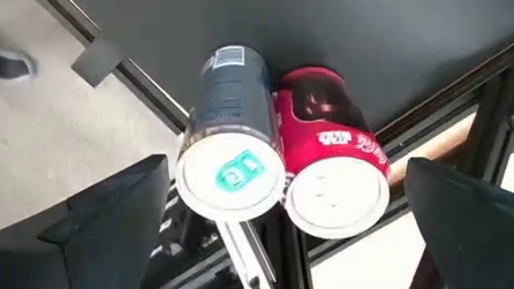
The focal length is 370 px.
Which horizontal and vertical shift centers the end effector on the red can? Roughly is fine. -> 32 mm right; 51 mm down
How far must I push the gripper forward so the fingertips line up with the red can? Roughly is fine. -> 62 mm
